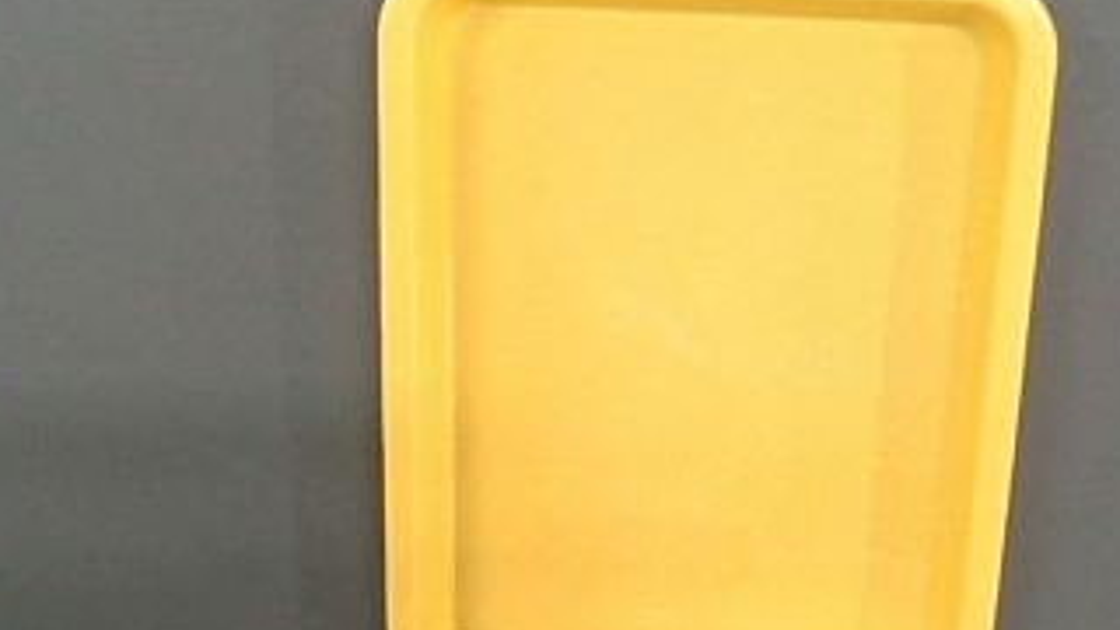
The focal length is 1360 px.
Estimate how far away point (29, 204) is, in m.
0.58
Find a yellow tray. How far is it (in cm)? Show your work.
Pixel: (712, 201)
Opposite edges: (388, 328), (1024, 353)
Apparent span = sqrt((1024 - 388)^2 + (353 - 328)^2) = 636 px
Real span ≈ 26.3 cm
Depth = focal length * real span / apparent span = 1360 * 26.3 / 636 = 56.2 cm
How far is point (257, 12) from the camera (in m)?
0.56
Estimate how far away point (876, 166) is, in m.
0.56
